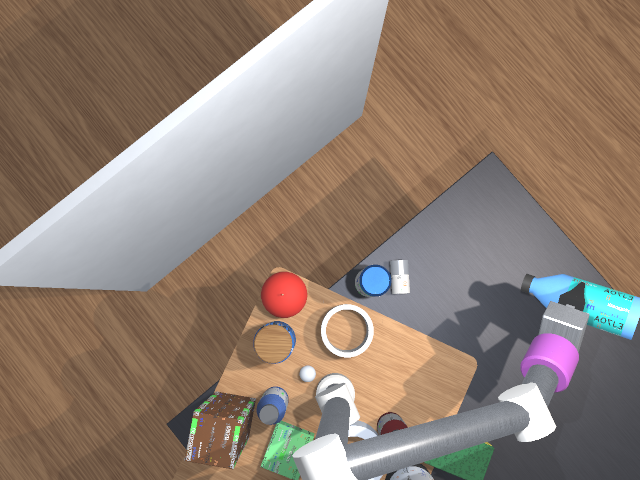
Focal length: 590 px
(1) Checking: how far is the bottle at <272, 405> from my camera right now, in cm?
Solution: 95.2 centimeters
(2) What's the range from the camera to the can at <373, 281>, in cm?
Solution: 97.4 centimeters
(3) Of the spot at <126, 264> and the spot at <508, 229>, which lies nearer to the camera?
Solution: the spot at <508, 229>
